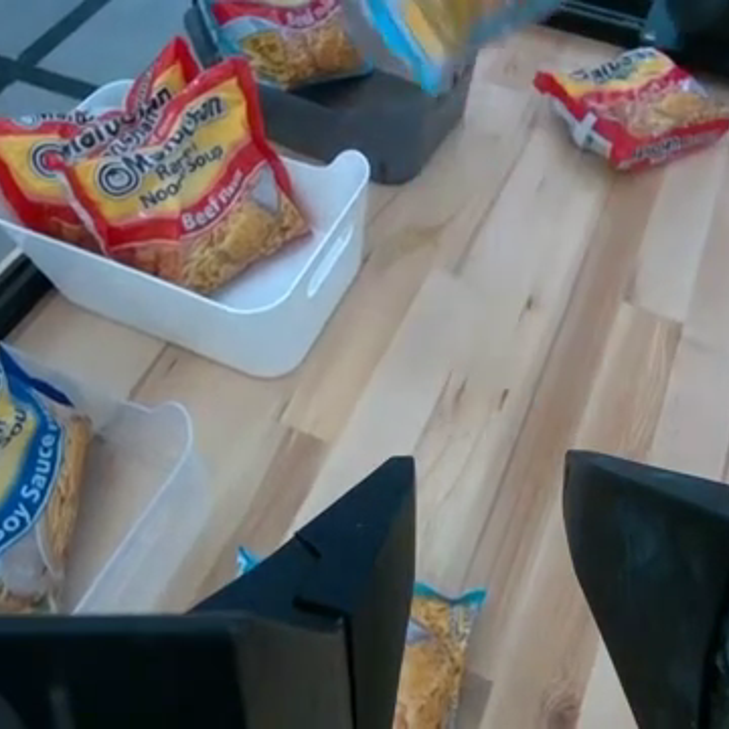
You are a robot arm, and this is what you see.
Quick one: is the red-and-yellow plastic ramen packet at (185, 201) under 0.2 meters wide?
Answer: Yes
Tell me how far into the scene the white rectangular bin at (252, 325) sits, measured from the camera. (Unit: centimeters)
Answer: 35.2 centimeters
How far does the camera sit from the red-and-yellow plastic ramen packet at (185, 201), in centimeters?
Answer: 39.4 centimeters
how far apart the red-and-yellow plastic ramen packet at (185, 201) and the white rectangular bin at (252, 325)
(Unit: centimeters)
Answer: 10.2 centimeters
